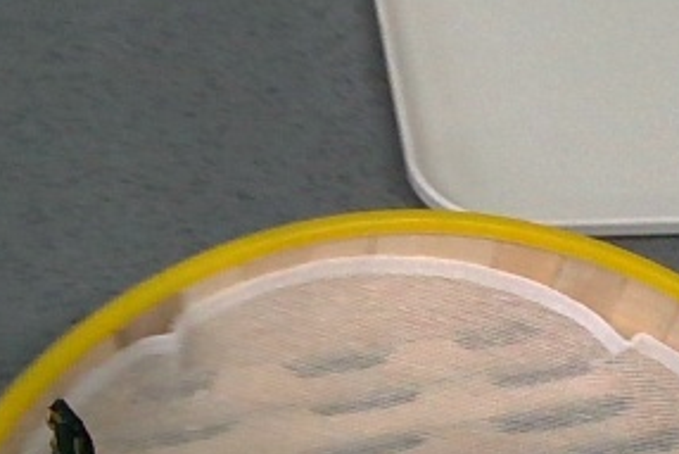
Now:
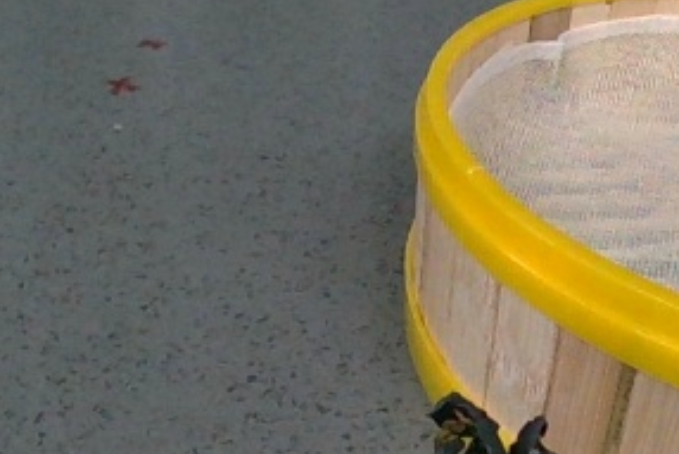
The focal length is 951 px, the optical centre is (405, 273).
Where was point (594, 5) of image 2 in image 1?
[218, 274]
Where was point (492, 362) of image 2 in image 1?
out of view
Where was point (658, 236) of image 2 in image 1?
out of view
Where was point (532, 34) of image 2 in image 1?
[126, 349]
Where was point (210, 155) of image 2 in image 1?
out of view
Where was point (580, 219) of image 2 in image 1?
out of view
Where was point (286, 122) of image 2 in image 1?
out of view
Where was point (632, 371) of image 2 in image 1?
out of view
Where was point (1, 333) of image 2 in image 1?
out of view
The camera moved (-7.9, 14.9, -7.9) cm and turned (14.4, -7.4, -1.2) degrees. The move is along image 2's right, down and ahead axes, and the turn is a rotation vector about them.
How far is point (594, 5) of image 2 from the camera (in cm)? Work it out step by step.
Match in image 1: (218, 274)
Lens distortion: small
Without the rotation = (218, 274) rotated by (-14.4, 7.4, 1.2) degrees = (337, 514)
Shift in y = 514 − 5 = 509 px
Pixels from centre = 514 − 273 = 241 px
Depth = (focal length × move down − pixels from centre × move ahead) ÷ shift = (951 × 14.9 − 241 × (-7.9)) ÷ 509 = (14169.9 − (-1903.9)) ÷ 509 = 16073.8 ÷ 509 = 31.6 cm
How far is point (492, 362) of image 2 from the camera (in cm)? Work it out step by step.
Match in image 1: out of view, so can't triangulate
Estimated depth ≈ 20.5 cm
